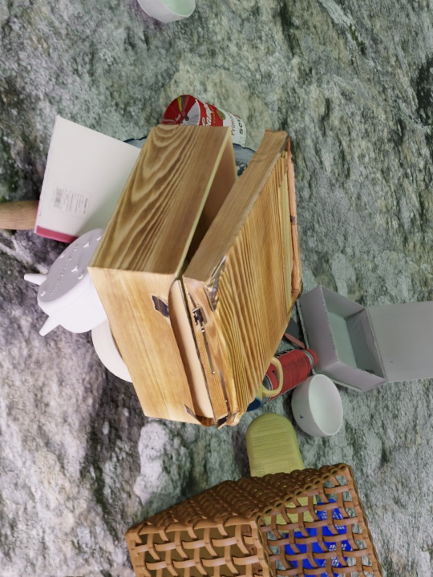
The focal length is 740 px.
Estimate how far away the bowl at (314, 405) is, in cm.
126.3
